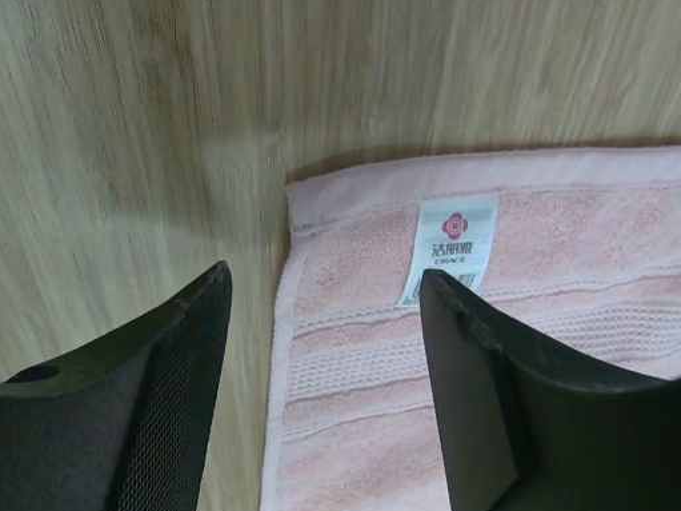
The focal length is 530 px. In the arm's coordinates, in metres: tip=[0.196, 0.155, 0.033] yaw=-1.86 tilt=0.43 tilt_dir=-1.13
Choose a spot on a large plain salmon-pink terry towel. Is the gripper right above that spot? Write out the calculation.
Large plain salmon-pink terry towel: pixel (628, 254)
Going straight down, the gripper lands at: (306, 233)
Offset right in the picture ≈ 0.146 m
Offset up in the picture ≈ -0.045 m
Picture right, in the arm's axes = (cos(yaw), sin(yaw)) = (cos(-1.86), sin(-1.86)) = (-0.285, -0.958)
Picture up, in the arm's axes = (-sin(yaw), cos(yaw)) = (0.958, -0.285)
Move = offset right × picture right + offset up × picture up = 0.146 × (-0.285, -0.958) + (-0.045) × (0.958, -0.285) = (-0.085, -0.127) m
Target = tip + move = (0.196, 0.155) + (-0.085, -0.127) = (0.111, 0.028) m
Distance to move = √((-0.085)² + (-0.127)²) = 0.153 m
Lined up (within 0.02 m)? 0.153 ≥ 0.02, so no
